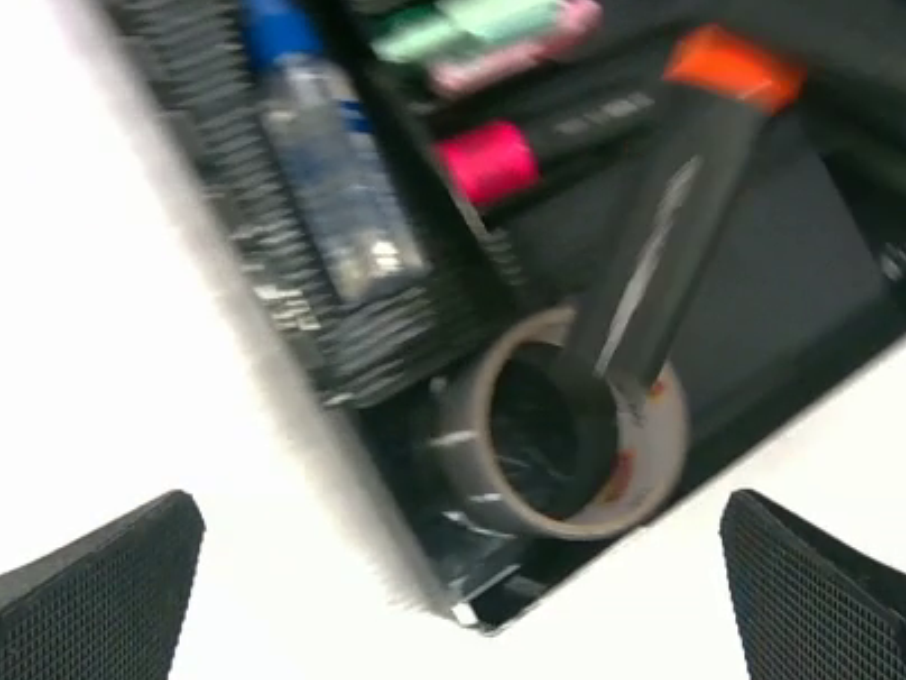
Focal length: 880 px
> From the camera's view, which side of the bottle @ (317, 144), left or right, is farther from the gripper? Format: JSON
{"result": "left"}
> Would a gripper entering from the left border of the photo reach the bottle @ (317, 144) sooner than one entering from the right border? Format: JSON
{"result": "yes"}
